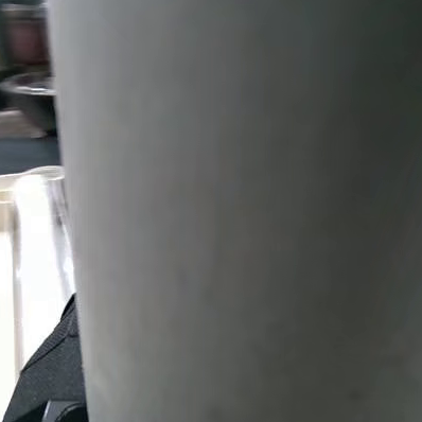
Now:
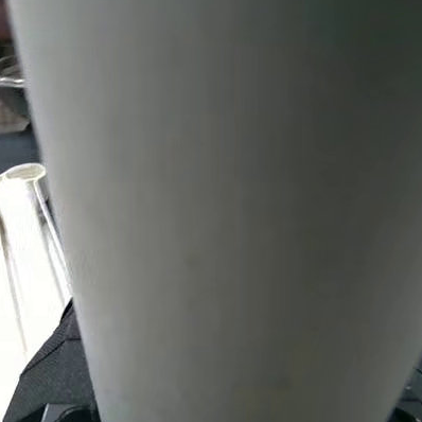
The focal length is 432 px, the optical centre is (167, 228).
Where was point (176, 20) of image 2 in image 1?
out of view
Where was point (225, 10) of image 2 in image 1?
out of view
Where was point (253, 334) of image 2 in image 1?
out of view
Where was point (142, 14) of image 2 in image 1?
out of view
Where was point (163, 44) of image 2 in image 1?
out of view
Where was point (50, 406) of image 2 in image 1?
on the gripper
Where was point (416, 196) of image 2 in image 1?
out of view
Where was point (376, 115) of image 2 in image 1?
out of view
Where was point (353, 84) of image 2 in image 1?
out of view
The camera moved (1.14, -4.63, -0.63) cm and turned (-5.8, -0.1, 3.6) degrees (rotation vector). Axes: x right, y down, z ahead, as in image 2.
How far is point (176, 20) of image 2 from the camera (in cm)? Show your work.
Match in image 1: out of view, so can't triangulate
Estimated depth ≈ 3.9 cm
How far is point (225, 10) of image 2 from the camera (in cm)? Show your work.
Match in image 1: out of view, so can't triangulate
Estimated depth ≈ 3.9 cm
